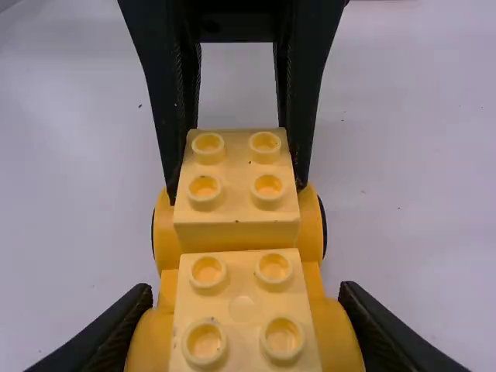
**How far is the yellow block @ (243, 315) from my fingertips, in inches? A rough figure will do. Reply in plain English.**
Distance from the claw tips to the yellow block @ (243, 315) is estimated at 1 inch.

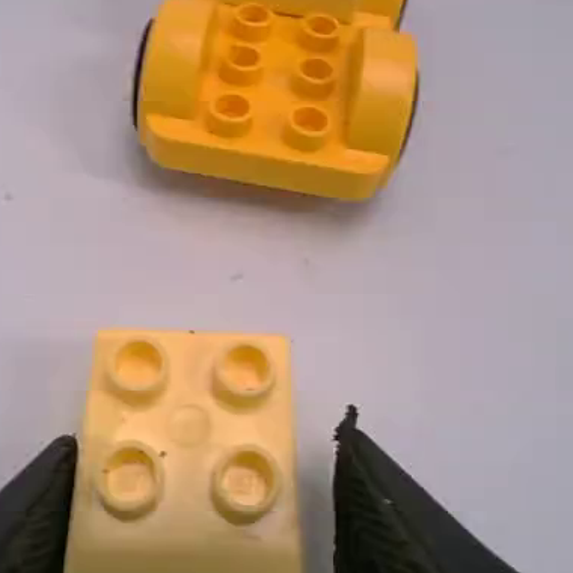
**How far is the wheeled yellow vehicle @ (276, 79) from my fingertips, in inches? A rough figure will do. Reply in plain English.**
Distance from the claw tips to the wheeled yellow vehicle @ (276, 79) is estimated at 3 inches.

